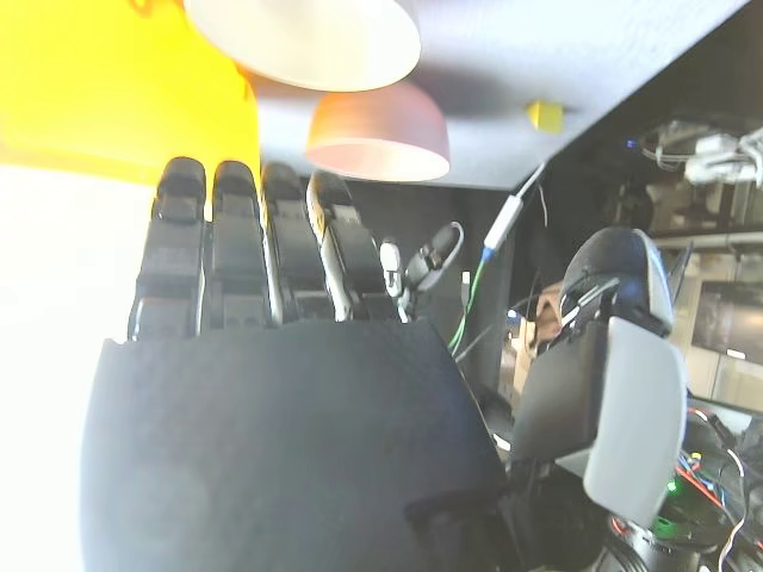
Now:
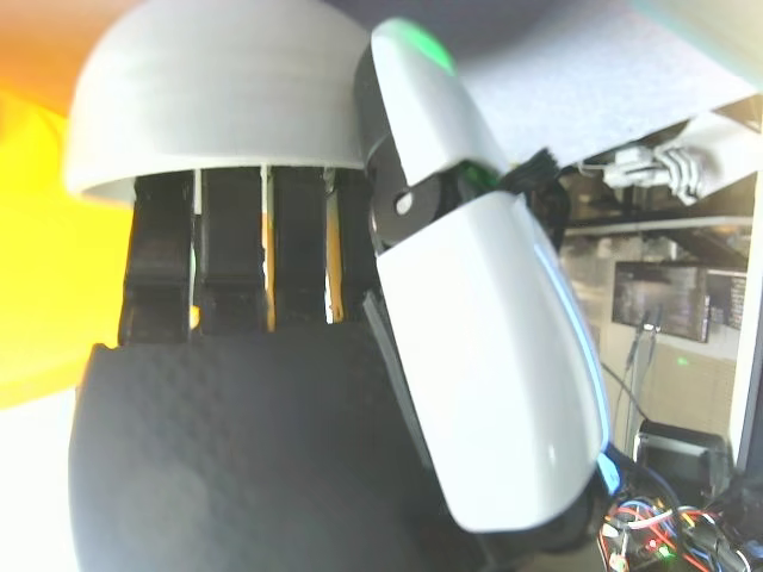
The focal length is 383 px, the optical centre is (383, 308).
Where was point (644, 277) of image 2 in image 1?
[733, 298]
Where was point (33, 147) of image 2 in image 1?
[174, 31]
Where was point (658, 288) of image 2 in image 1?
[748, 312]
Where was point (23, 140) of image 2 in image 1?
[169, 25]
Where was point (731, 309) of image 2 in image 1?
out of view
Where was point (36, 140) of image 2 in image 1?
[176, 27]
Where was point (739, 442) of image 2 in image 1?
out of view
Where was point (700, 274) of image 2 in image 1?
out of view
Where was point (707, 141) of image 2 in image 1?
out of view
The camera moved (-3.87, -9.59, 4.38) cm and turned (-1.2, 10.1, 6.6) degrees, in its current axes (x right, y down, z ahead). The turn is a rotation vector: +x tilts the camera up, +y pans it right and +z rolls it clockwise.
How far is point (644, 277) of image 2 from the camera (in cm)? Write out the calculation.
Match in image 1: (733, 298)
Lens distortion: too large to triangulate
Estimated depth ~ 198.7 cm
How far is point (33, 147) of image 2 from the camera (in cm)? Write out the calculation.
Match in image 1: (174, 31)
Lens distortion: too large to triangulate
Estimated depth ~ 16.5 cm
